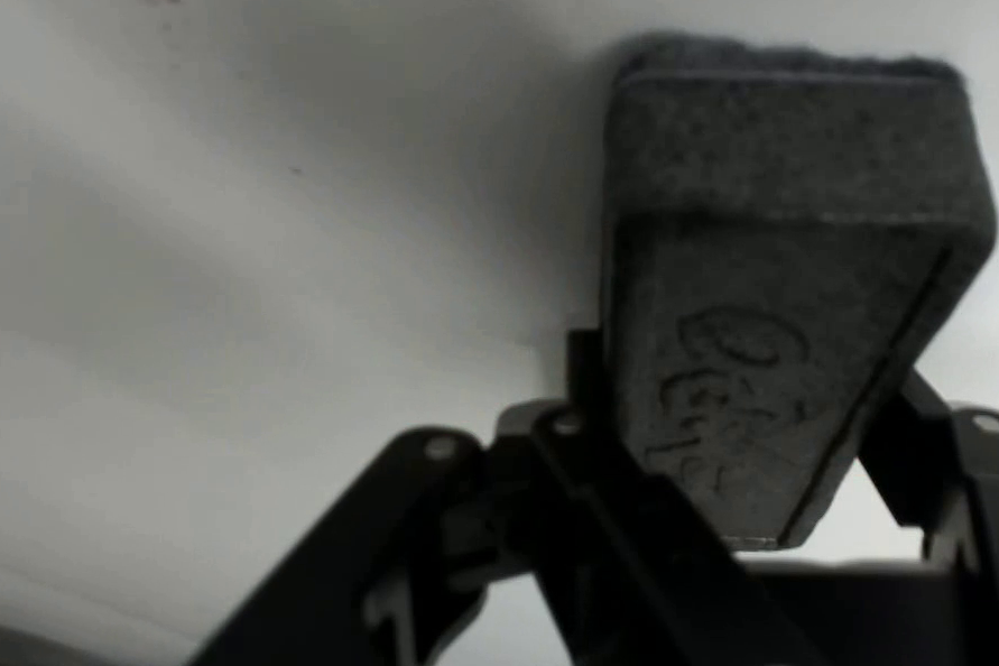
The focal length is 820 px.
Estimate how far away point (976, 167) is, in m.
0.10
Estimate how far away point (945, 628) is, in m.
0.09
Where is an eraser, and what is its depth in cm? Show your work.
Pixel: (802, 150)
Edges: (601, 290), (960, 300)
Span in pixels = sqrt((960 - 601)^2 + (300 - 290)^2) = 359 px
Actual span: about 4.7 cm
Distance = focal length * actual span / span in pixels = 820 * 4.7 / 359 = 10.7 cm
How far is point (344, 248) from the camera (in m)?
0.16
